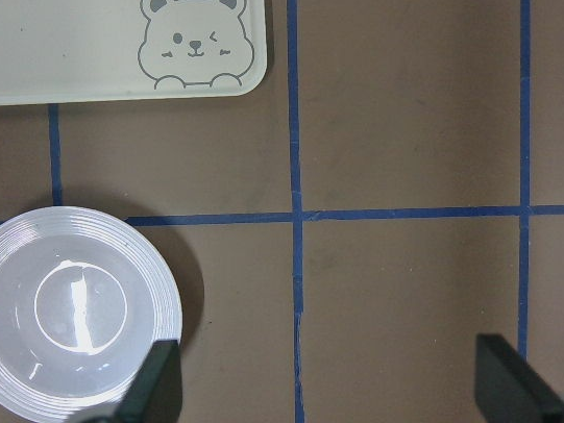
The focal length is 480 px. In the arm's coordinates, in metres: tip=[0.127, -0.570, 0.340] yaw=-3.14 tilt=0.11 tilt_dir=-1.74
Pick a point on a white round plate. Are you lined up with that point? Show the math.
White round plate: pixel (68, 295)
Where the gripper would land: (296, 226)
Error right in the picture: about -0.239 m
Error up in the picture: about -0.065 m
Picture right, in the arm's axes = (cos(yaw), sin(yaw)) = (cos(-3.14), sin(-3.14)) = (-1.000, -0.002)
Picture up, in the arm's axes = (-sin(yaw), cos(yaw)) = (0.002, -1.000)
Move = error right * picture right + error up * picture up = -0.239 * (-1.000, -0.002) + (-0.065) * (0.002, -1.000) = (0.239, 0.065) m
Target = tip + move = (0.127, -0.570) + (0.239, 0.065) = (0.366, -0.505) m
Distance to move = sqrt(0.239^2 + 0.065^2) = 0.248 m
Lined up (within 0.02 m)? 0.248 >= 0.02, so no
